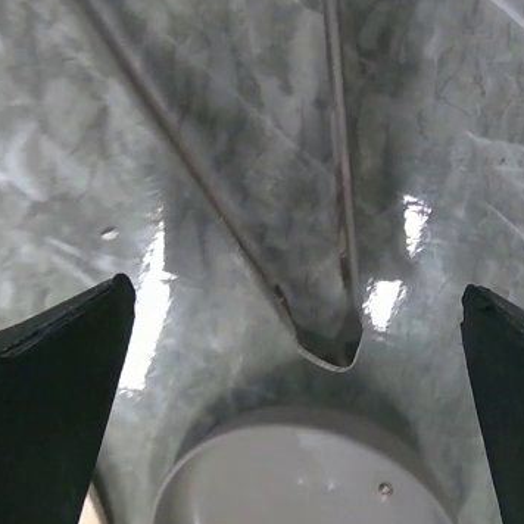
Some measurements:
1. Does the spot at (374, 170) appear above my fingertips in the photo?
Yes.
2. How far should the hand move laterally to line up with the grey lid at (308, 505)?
0.2 cm to the right.
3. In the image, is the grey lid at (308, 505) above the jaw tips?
No.
